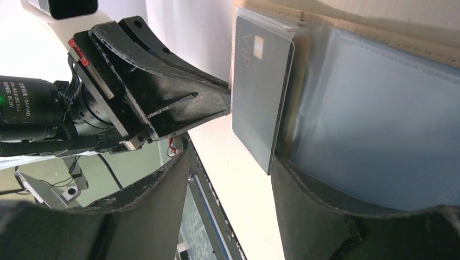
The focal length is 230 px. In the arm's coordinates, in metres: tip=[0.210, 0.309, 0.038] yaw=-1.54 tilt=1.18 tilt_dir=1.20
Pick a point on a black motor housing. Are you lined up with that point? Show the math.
Black motor housing: at (27, 108)
Going straight down, the gripper lands at: (259, 148)
Offset right in the image: about -0.122 m
Offset up in the image: about 0.007 m
Image right, in the arm's axes = (cos(yaw), sin(yaw)) = (cos(-1.54), sin(-1.54)) = (0.031, -1.000)
Image up, in the arm's axes = (-sin(yaw), cos(yaw)) = (1.000, 0.031)
Move = offset right * image right + offset up * image up = -0.122 * (0.031, -1.000) + 0.007 * (1.000, 0.031) = (0.003, 0.122) m
Goal = tip + move = (0.210, 0.309) + (0.003, 0.122) = (0.213, 0.431) m
Length of the move = sqrt(0.003^2 + 0.122^2) = 0.122 m
Lined up (within 0.02 m)? 0.122 >= 0.02, so no
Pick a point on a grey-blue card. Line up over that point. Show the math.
Grey-blue card: at (261, 92)
Going straight down, the gripper lands at: (259, 148)
Offset right in the image: about -0.003 m
Offset up in the image: about 0.039 m
Image right, in the arm's axes = (cos(yaw), sin(yaw)) = (cos(-1.54), sin(-1.54)) = (0.031, -1.000)
Image up, in the arm's axes = (-sin(yaw), cos(yaw)) = (1.000, 0.031)
Move = offset right * image right + offset up * image up = -0.003 * (0.031, -1.000) + 0.039 * (1.000, 0.031) = (0.039, 0.004) m
Goal = tip + move = (0.210, 0.309) + (0.039, 0.004) = (0.249, 0.313) m
Length of the move = sqrt(0.039^2 + 0.004^2) = 0.039 m
Lined up already (within 0.02 m)? 0.039 >= 0.02, so no
